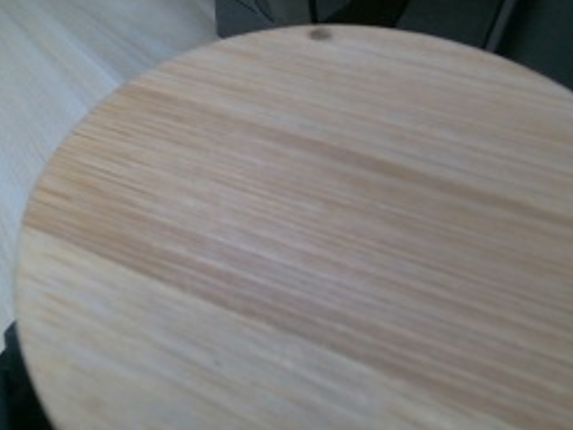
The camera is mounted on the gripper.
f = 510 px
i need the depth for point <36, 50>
9 inches.
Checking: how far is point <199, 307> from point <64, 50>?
8 inches.
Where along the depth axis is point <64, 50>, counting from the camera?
9 inches.
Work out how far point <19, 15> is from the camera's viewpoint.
9 inches.
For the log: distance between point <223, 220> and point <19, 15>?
10 inches.
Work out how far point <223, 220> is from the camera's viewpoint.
2 inches.
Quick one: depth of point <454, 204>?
2 inches.
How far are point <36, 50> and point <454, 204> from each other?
9 inches.
